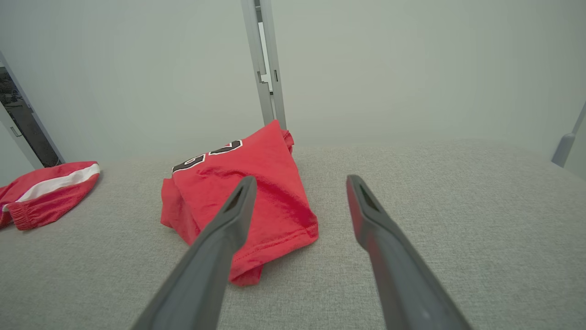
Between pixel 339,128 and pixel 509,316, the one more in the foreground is pixel 509,316.
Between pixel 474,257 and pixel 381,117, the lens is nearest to pixel 474,257.
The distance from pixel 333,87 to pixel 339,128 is 13.6 cm.
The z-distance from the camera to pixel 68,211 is 36.4 cm.
